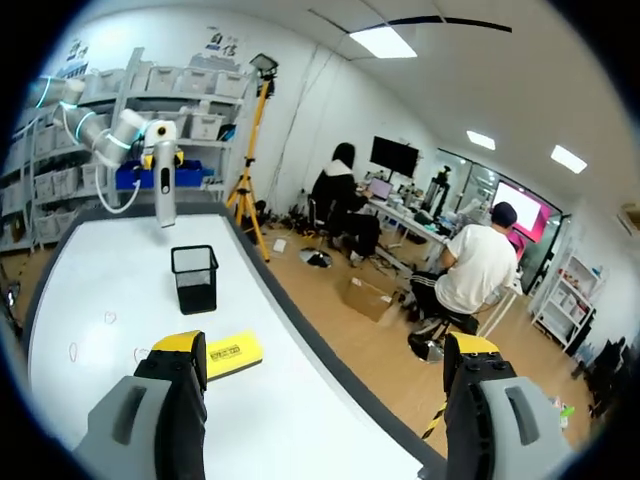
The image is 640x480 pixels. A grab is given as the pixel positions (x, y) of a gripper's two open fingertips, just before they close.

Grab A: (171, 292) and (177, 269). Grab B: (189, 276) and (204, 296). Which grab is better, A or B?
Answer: B

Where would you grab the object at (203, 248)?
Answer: [[169, 276], [218, 270]]

